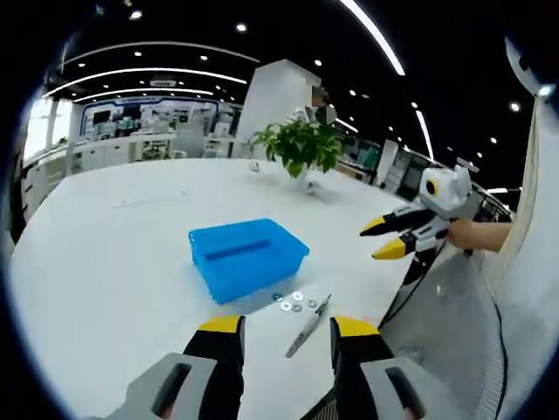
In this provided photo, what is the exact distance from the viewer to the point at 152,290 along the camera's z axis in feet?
0.654

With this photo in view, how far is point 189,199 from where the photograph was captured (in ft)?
1.557

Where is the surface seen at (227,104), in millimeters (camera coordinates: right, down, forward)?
(-1667, -3254, 3867)

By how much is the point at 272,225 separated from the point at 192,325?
23.4cm

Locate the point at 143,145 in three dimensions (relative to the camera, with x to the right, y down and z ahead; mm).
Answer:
(-3498, -1957, 3014)

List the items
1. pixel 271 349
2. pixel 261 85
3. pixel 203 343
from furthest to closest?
pixel 261 85 → pixel 271 349 → pixel 203 343

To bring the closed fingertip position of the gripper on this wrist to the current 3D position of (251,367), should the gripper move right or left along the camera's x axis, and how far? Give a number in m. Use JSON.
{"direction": "left", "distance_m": 0.046}

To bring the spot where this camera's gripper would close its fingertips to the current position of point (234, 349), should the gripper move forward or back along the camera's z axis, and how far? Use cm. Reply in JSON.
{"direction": "back", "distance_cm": 4.8}

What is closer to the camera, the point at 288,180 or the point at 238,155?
the point at 288,180

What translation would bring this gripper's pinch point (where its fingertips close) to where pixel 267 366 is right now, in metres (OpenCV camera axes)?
(-0.029, 0.097, 0.049)

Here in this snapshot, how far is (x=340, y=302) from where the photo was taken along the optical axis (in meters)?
0.283

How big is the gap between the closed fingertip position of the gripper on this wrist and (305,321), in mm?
141

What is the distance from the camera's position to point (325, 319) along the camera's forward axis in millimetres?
244

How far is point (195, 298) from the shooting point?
21.8 cm

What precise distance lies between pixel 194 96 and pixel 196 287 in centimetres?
519.6

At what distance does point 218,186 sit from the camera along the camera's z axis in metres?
0.617

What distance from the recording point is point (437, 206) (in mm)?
211

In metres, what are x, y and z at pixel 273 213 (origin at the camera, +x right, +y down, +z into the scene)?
(-0.048, -0.043, 0.528)

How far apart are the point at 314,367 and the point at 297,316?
0.081 meters

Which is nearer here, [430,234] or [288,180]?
[430,234]

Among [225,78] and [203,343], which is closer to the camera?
[203,343]

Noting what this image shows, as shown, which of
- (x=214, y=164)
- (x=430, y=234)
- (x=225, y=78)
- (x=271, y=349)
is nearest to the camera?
(x=271, y=349)

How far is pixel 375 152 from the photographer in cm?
170.1

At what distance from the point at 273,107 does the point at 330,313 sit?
3156 millimetres

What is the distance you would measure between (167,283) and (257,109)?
11.203 ft

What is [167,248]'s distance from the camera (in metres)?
0.283

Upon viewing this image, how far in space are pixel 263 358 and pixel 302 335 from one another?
6.3 cm
